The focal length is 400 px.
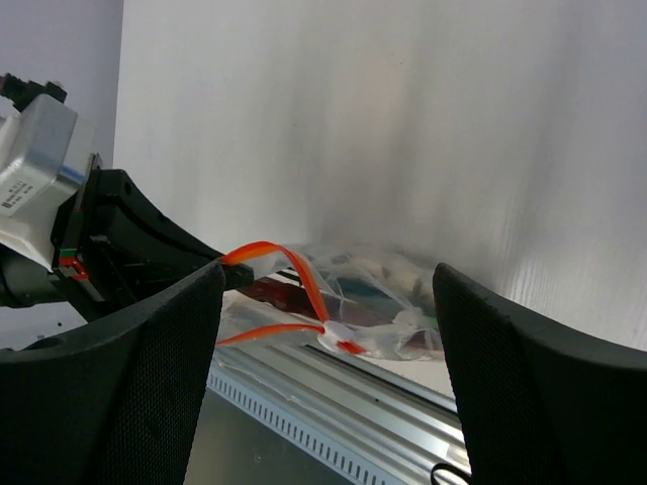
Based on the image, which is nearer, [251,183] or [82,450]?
[82,450]

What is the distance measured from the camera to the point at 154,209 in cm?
24.5

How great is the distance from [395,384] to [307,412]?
0.144 meters

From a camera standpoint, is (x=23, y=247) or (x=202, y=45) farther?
(x=202, y=45)

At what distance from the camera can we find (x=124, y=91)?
30.48 inches

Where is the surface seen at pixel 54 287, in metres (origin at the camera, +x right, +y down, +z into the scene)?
(-0.158, 0.040, 0.222)

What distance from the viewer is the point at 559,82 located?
360 millimetres

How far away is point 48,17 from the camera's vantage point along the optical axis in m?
0.711

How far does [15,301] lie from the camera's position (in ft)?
0.746

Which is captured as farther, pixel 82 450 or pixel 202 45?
pixel 202 45

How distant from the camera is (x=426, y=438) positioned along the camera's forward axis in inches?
16.62

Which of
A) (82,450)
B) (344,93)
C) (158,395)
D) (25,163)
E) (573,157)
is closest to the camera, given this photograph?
(82,450)

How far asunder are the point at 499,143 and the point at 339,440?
399 millimetres

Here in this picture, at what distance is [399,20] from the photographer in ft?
1.467

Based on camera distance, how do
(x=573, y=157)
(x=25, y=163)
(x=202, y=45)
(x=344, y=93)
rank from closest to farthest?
(x=25, y=163), (x=573, y=157), (x=344, y=93), (x=202, y=45)

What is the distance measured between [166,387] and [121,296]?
0.160 m

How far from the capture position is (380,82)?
18.09 inches

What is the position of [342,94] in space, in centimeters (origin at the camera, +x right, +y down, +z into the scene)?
(1.7, -15.4, 48.8)

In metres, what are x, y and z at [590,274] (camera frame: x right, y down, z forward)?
(0.232, 0.050, 0.342)

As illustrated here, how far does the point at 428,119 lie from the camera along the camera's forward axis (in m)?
0.428

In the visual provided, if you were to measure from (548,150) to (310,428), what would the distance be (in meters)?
0.437

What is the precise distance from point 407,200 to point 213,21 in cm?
43.2

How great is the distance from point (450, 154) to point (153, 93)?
56.1 centimetres
